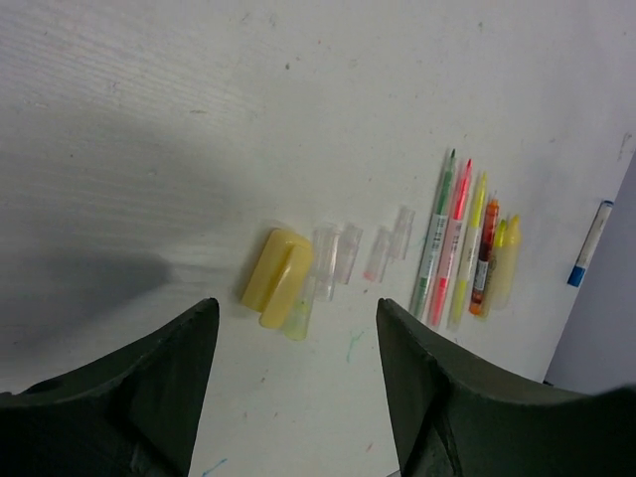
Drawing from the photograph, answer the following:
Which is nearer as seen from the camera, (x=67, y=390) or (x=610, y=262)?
(x=67, y=390)

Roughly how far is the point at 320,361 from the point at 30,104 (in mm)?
192

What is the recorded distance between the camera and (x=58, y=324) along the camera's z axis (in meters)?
0.135

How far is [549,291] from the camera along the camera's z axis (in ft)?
1.807

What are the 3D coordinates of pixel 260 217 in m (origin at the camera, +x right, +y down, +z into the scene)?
(-0.029, -0.011, 0.179)

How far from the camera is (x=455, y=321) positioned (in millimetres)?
352

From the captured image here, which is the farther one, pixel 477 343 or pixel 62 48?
pixel 477 343

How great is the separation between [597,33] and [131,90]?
458 millimetres

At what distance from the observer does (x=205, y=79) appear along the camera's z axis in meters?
0.143

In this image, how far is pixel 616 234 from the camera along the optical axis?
0.687 metres

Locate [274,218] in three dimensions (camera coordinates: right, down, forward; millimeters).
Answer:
(-24, -11, 185)

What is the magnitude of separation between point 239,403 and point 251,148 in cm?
13.3

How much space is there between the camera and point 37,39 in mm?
109

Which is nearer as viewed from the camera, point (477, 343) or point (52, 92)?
point (52, 92)

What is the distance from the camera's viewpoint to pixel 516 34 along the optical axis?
282 mm

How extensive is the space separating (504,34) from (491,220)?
5.67 inches

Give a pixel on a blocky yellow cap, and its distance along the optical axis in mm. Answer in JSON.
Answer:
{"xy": [276, 288], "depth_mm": 177}

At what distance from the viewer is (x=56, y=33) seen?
0.365ft
